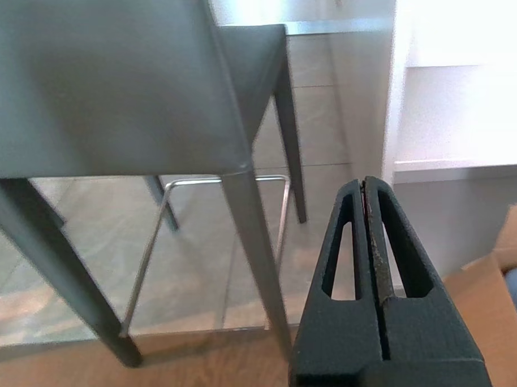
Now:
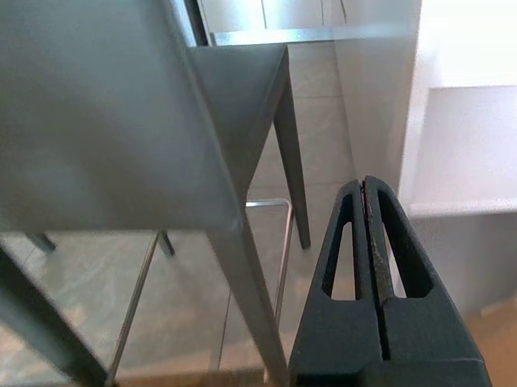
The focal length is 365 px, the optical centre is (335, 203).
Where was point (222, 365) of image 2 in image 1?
[226, 325]
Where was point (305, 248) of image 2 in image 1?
[302, 223]
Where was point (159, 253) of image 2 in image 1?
[164, 228]
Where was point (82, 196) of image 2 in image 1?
[117, 138]
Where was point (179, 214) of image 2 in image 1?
[198, 155]
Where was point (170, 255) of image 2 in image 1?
[174, 229]
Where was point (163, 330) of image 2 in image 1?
[170, 294]
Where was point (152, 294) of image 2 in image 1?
[159, 264]
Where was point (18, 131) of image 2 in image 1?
[71, 78]
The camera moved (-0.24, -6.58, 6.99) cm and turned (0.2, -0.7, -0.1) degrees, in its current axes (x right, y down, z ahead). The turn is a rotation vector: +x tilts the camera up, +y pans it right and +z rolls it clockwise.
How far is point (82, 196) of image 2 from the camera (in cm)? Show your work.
In image 1: (117, 138)
Lens distortion: small
Without the rotation = (117, 138) rotated by (-0.2, 0.7, 0.1) degrees = (123, 139)
Parallax in y = 139 − 196 = -57 px
Pixels from centre = 139 − 203 = -64 px
Depth = (focal length × move down − pixels from centre × move ahead) ÷ parallax = (365 × (-6.58) − (-64) × 6.99) ÷ (-57) = (-2401.7 − (-447.36)) ÷ (-57) = -1954.34 ÷ (-57) = 34.3 cm
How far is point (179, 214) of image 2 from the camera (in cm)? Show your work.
In image 1: (198, 155)
Lens distortion: small
Without the rotation = (198, 155) rotated by (-0.2, 0.7, 0.1) degrees = (203, 156)
Parallax in y = 156 − 214 = -58 px
Pixels from centre = 156 − 203 = -47 px
Depth = (focal length × move down − pixels from centre × move ahead) ÷ parallax = (365 × (-6.58) − (-47) × 6.99) ÷ (-58) = (-2401.7 − (-328.53)) ÷ (-58) = -2073.17 ÷ (-58) = 35.7 cm
